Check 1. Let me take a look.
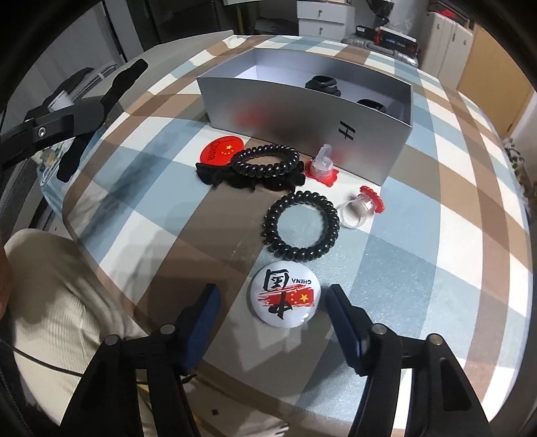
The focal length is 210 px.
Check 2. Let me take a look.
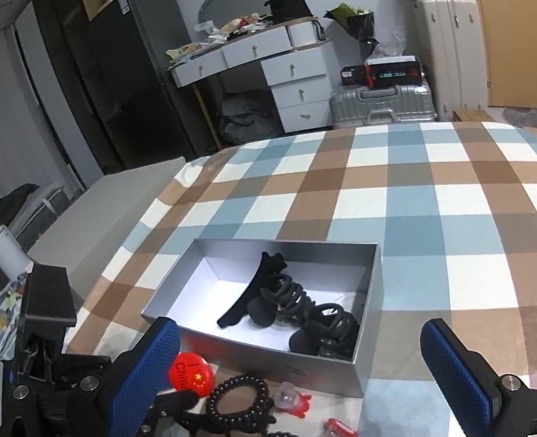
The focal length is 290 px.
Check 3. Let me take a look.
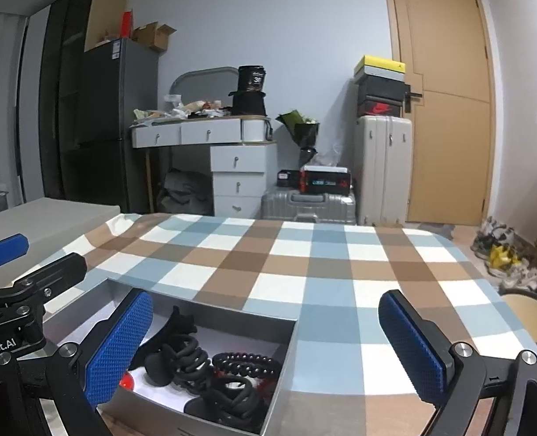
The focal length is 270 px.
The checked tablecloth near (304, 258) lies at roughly 412 mm from the camera.
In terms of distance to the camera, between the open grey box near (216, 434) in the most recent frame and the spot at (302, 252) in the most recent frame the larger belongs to the spot at (302, 252) in the most recent frame.
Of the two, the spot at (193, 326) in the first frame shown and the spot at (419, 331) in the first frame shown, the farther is the spot at (419, 331) in the first frame shown.
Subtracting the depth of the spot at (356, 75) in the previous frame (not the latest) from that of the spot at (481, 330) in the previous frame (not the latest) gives -1039 mm.
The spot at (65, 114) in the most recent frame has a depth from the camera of 1732 mm.
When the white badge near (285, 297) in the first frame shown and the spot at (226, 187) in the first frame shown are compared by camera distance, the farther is the spot at (226, 187) in the first frame shown.
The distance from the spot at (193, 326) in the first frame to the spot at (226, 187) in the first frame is 113 mm.
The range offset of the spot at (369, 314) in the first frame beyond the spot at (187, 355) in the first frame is 52 mm.
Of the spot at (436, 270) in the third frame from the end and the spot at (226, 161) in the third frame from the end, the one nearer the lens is the spot at (436, 270) in the third frame from the end.
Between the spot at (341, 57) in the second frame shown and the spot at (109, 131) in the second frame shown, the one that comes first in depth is the spot at (341, 57) in the second frame shown.
